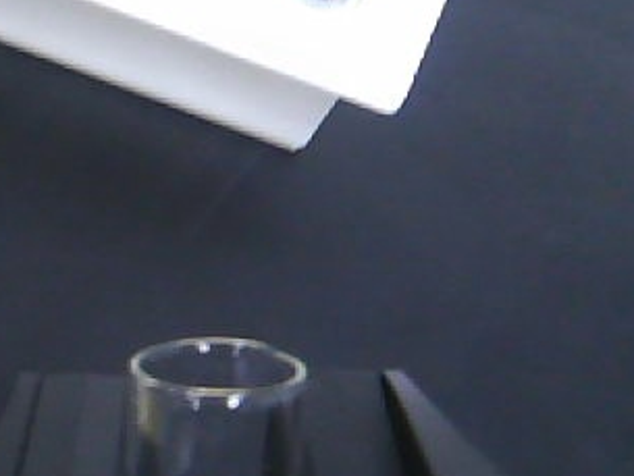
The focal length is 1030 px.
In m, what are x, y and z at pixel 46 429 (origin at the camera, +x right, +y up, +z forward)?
(-0.026, -0.018, 0.097)

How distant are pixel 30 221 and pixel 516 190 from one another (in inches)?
6.94

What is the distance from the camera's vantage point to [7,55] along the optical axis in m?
0.328

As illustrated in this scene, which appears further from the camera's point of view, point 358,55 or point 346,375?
point 358,55

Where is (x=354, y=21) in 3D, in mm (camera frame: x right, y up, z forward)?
(12, 70, 331)

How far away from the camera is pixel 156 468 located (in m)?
0.096

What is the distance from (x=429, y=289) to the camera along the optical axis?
1.104 feet

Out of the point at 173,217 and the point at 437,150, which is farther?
the point at 437,150

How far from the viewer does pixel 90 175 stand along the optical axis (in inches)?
12.32

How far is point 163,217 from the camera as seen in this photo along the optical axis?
1.030ft

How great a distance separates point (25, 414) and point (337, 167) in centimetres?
26.0

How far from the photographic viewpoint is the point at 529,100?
410mm

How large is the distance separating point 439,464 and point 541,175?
0.986 feet

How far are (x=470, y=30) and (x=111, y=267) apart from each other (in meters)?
0.199

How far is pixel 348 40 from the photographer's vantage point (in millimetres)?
292

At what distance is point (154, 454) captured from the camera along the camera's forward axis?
0.318 feet

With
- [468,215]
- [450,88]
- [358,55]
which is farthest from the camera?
[450,88]

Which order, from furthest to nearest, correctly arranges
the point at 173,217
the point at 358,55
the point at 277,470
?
the point at 173,217 → the point at 358,55 → the point at 277,470

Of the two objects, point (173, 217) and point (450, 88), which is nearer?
point (173, 217)

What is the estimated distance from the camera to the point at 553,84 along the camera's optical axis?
1.383ft

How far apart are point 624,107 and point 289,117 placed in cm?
16.9

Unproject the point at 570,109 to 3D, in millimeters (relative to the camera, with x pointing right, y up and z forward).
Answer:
(99, 51, 415)

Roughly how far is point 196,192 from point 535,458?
12.8 cm
